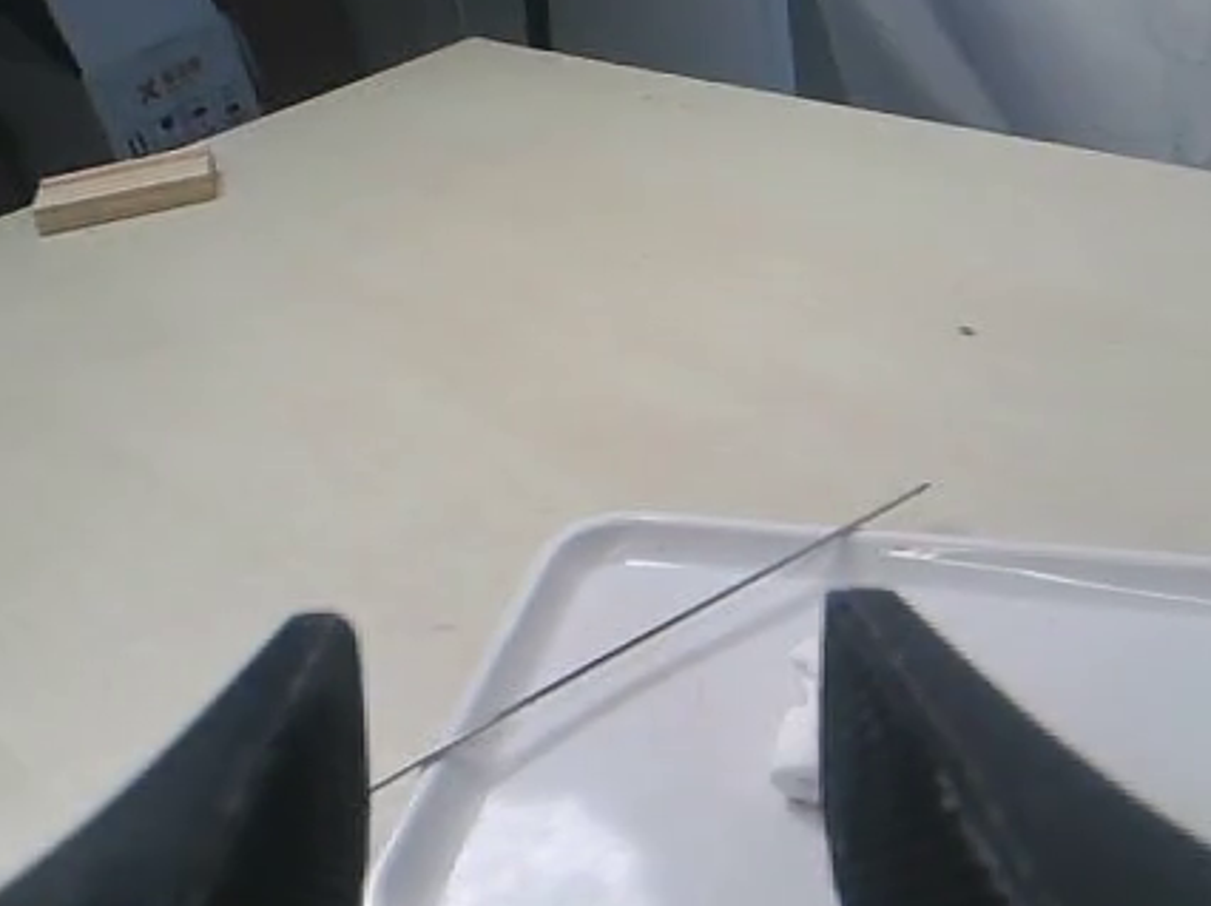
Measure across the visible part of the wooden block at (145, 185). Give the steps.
Real size ≈ 12.0 cm
Edges: (32, 211), (218, 170)
Size in the image = √((218 - 32)² + (211 - 170)²) = 190 px
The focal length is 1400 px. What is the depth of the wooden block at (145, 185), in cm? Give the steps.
Distance from the camera = focal length · real size / size in the image = 1400 · 12.0 / 190 = 88.4 cm
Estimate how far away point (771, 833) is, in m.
0.39
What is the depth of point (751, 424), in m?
0.57
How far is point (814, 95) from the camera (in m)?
1.27
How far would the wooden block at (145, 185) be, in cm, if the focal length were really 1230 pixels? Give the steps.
Distance from the camera = focal length · real size / size in the image = 1230 · 12.0 / 190 = 77.7 cm
